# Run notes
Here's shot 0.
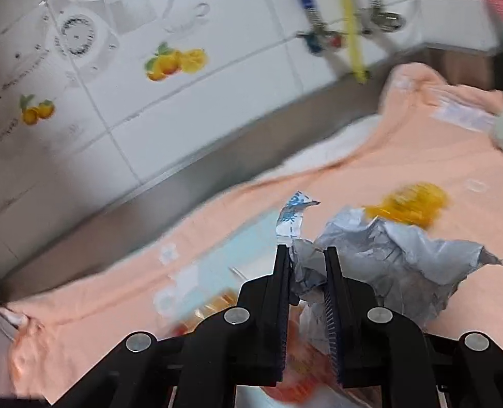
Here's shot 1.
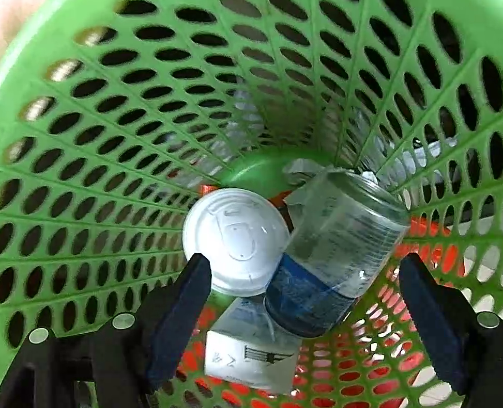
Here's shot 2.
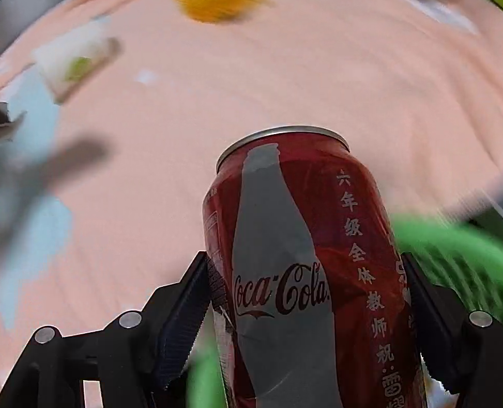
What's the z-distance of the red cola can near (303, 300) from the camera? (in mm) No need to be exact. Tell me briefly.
Depth: 74 mm.
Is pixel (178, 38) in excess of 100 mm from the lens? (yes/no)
Yes.
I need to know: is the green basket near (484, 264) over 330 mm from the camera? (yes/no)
No.
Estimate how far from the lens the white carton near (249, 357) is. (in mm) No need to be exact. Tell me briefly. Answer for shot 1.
Depth: 195 mm.
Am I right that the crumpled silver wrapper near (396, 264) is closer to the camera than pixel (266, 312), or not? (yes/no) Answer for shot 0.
No.
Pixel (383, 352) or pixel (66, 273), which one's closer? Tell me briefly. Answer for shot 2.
Should be pixel (383, 352).
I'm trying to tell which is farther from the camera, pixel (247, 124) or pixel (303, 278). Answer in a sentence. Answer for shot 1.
Pixel (247, 124) lies farther out.
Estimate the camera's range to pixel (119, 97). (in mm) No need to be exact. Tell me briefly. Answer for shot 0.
About 454 mm from the camera.
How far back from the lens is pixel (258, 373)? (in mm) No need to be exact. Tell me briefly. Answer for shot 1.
About 191 mm from the camera.
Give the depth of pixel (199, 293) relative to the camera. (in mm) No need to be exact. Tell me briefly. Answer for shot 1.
Close to 108 mm.
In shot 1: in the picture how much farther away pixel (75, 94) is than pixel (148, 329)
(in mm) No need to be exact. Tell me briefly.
63 mm farther.
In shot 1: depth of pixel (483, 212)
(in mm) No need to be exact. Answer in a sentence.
Pixel (483, 212) sits about 119 mm away.
